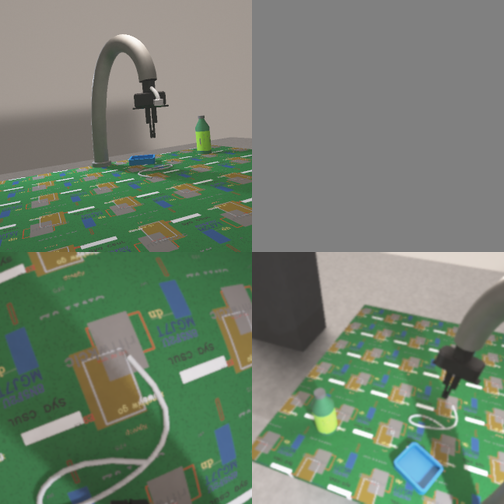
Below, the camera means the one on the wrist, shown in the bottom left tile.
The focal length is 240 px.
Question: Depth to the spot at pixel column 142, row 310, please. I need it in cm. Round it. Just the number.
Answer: 25

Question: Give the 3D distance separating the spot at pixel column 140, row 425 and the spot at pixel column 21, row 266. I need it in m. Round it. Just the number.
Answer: 0.22

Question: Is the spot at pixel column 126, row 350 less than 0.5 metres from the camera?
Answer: yes

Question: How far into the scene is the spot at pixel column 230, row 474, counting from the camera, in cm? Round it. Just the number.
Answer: 26

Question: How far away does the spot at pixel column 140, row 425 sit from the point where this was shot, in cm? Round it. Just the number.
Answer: 24

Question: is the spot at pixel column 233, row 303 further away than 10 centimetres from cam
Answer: yes

